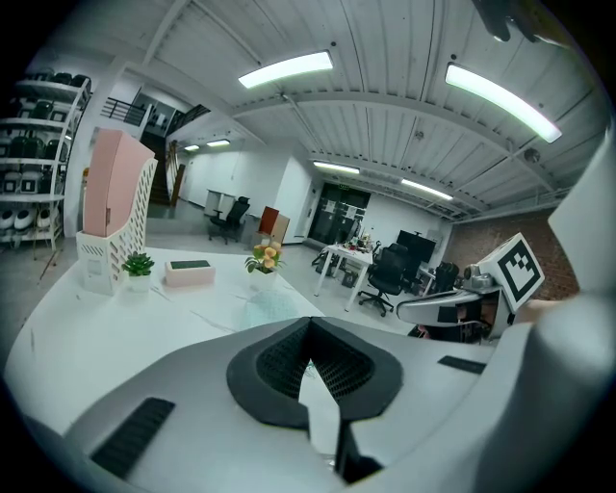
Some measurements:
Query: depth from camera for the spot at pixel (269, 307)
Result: 298 mm.
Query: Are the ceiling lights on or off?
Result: The ceiling lights are on.
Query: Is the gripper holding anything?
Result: A pale, pointed shape shows between the black jaws, but it's unclear whether it is being held.
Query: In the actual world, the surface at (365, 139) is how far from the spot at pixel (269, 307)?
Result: 3326 mm.
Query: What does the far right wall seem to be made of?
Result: It seems to be made of brick.
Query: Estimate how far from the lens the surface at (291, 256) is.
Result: 3552 mm.
